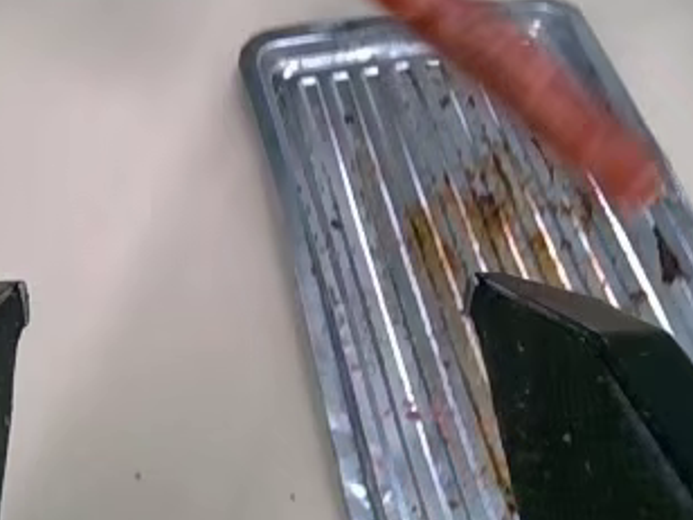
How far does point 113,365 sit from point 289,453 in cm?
6.2

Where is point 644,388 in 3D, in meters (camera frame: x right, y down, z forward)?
(0.023, 0.010, 0.075)

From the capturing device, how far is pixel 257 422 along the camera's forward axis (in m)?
0.277

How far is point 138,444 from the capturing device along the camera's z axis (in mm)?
269

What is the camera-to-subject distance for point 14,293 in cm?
9.6

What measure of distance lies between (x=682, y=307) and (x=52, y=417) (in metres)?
0.200

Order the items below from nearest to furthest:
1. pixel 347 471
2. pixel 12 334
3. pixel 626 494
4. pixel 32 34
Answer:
pixel 626 494 → pixel 12 334 → pixel 347 471 → pixel 32 34

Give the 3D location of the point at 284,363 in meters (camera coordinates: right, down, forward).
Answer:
(-0.021, 0.033, 0.287)

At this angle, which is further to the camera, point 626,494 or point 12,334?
point 12,334

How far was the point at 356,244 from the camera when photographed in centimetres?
30.0

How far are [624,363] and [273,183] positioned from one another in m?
0.240

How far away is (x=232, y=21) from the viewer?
1.131 feet

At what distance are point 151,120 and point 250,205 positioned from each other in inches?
2.05

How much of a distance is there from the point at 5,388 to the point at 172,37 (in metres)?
0.271

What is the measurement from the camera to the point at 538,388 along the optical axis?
0.092 metres

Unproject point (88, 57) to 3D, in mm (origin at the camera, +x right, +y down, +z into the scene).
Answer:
(-100, -79, 333)

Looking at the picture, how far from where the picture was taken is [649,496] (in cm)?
7.1

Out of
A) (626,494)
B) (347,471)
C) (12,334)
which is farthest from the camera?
(347,471)

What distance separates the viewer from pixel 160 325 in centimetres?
28.7

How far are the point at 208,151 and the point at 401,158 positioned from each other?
0.225ft

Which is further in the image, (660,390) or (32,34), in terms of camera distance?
(32,34)

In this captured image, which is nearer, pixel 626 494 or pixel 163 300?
pixel 626 494

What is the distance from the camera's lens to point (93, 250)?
11.65 inches
